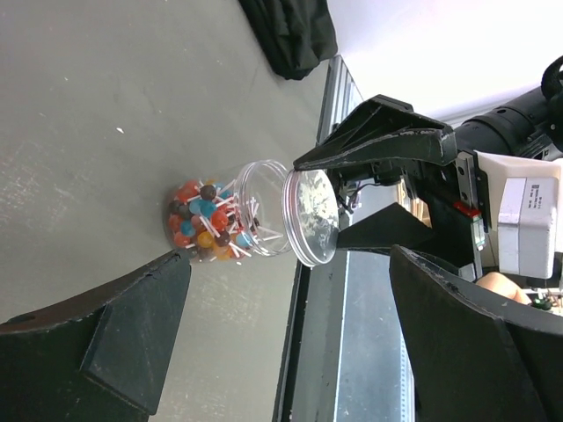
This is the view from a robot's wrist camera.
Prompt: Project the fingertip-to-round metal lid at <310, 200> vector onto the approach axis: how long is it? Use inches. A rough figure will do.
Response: Roughly 4 inches

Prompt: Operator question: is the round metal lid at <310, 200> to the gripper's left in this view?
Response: No

